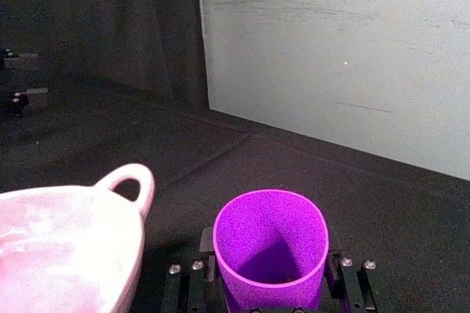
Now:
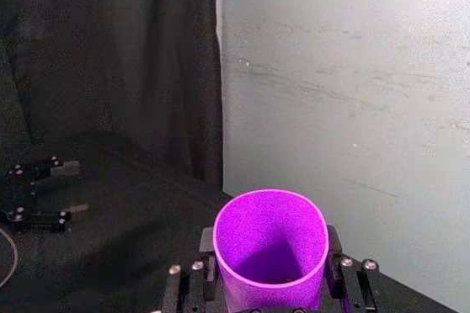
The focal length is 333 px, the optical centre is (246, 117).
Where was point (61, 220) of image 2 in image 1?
[16, 100]
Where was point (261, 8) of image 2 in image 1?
out of view
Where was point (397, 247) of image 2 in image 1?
hidden
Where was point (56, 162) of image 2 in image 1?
[10, 53]
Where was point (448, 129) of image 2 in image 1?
[444, 26]
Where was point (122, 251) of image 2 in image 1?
[95, 156]
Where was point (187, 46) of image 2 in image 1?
out of view
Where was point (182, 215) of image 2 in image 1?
[162, 126]
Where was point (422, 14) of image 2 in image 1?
out of view
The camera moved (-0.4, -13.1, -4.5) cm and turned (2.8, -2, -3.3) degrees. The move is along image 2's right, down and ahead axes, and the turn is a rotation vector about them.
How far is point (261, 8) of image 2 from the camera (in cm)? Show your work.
Same point in image 1: out of view, so can't triangulate
Depth by eye ≈ 82.2 cm
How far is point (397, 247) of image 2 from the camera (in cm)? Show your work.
Same point in image 1: hidden, so can't triangulate
Depth by eye ≈ 72.9 cm
